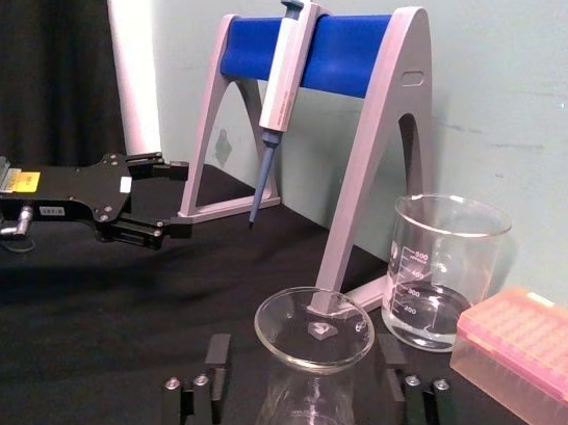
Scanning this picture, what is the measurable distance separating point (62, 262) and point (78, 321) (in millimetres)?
121

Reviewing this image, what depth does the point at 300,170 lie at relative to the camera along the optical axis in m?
0.62

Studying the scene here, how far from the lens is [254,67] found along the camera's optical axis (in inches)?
18.68

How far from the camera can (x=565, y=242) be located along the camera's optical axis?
1.111ft

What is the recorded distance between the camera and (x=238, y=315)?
15.57 inches

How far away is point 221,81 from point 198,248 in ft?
0.72

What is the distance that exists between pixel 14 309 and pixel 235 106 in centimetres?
48.9

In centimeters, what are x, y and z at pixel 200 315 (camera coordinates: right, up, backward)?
(-8.1, -9.9, -39.2)

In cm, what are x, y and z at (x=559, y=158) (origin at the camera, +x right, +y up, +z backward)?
(22.4, 4.4, -33.1)

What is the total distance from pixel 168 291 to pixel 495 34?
0.39 m

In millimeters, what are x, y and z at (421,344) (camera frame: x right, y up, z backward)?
(121, -116, -357)

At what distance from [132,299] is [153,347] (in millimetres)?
78

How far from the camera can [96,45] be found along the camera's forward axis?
934 millimetres

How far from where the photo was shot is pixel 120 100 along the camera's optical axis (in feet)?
3.30

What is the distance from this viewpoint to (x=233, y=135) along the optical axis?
77.1 centimetres

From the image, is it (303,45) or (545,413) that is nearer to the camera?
(545,413)

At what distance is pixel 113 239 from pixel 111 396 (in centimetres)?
12.2

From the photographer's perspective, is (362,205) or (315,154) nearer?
(362,205)

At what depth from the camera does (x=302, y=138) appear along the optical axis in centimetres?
60.1

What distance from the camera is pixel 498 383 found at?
1.004 ft

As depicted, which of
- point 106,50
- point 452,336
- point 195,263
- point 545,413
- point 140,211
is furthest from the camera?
point 106,50

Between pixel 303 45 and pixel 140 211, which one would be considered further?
pixel 140 211

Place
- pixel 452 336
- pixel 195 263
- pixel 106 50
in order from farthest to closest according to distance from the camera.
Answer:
pixel 106 50 > pixel 195 263 > pixel 452 336
